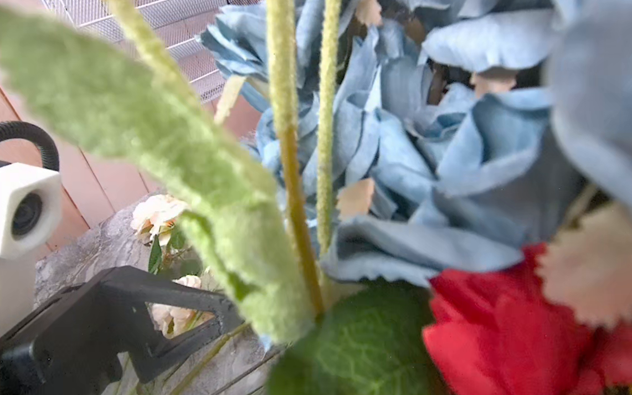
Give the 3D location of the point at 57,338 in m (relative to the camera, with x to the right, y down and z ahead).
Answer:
(-0.125, 0.063, 0.201)

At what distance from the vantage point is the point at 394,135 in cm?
8.4

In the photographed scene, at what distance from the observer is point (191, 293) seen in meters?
0.23

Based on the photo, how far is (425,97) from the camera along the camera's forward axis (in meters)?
0.09

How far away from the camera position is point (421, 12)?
3.42 inches

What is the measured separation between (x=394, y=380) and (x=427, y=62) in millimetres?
66

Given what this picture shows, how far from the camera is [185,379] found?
0.46 m

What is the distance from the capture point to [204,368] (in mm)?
460

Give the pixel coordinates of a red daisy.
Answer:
[519, 379]

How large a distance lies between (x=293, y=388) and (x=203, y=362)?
0.43m

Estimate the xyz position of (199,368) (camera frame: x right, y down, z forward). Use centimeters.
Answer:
(-13.0, 17.9, 46.0)

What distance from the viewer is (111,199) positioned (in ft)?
2.54

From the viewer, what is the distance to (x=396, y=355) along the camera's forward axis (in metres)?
0.07
